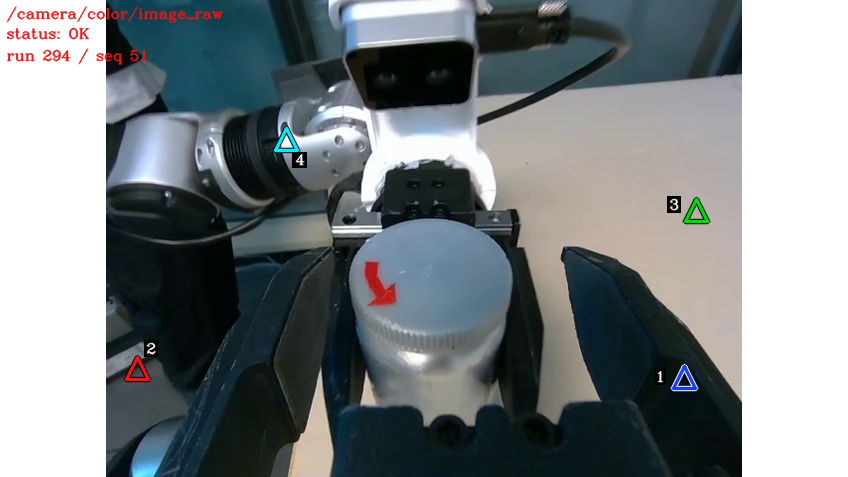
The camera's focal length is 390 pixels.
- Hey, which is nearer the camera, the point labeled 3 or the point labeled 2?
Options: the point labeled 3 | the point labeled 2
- the point labeled 3
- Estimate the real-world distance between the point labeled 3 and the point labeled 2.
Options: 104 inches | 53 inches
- 53 inches
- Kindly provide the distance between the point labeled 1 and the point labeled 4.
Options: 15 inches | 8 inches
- 8 inches
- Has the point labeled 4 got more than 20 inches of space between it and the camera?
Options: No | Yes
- No
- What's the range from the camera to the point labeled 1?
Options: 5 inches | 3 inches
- 3 inches
